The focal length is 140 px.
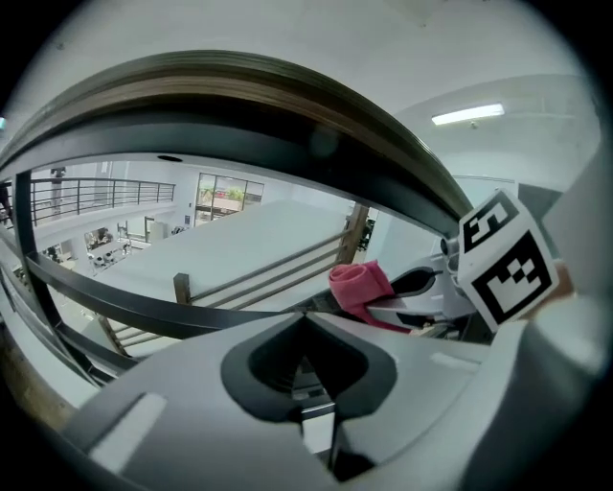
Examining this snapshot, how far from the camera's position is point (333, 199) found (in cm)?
264.2

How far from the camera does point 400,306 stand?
0.384ft

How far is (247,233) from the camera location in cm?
137.1

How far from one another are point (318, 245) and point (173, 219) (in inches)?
285.49

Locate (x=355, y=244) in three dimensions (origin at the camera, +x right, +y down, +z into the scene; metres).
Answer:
(0.599, -0.009, 1.609)

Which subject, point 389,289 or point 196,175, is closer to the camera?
point 389,289

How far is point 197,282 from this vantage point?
4.443ft

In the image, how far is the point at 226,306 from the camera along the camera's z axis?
149.4cm

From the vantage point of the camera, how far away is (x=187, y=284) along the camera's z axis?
1301 millimetres

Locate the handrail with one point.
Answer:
(239, 90)

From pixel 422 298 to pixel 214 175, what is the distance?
7564mm

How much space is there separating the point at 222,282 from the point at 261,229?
72.7 centimetres

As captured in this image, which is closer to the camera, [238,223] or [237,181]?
[238,223]

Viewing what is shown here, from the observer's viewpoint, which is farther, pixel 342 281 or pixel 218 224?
pixel 218 224

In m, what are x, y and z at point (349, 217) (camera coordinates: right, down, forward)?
(0.525, -0.321, 1.618)

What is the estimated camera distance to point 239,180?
19.363 ft

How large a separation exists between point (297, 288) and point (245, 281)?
1.947ft

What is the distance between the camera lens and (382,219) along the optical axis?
9.577ft
